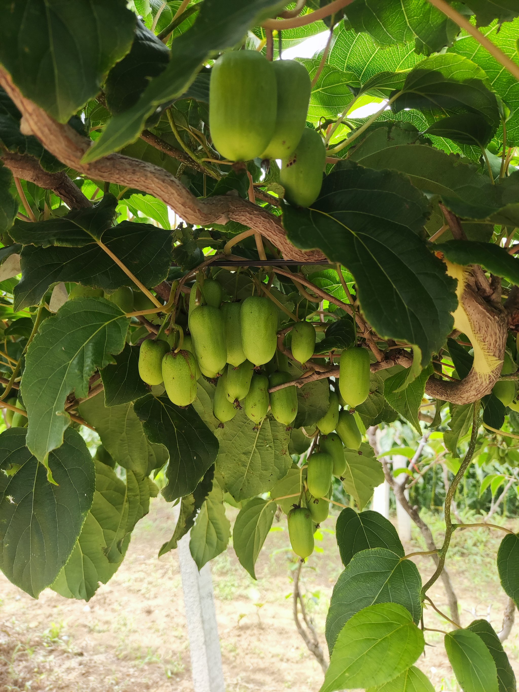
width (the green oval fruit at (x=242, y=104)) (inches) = 1
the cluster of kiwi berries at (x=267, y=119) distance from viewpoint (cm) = 25
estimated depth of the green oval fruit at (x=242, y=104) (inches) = 10
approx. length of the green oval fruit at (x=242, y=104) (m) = 0.04
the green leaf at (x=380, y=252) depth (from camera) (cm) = 27
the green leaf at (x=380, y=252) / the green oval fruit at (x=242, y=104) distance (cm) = 8
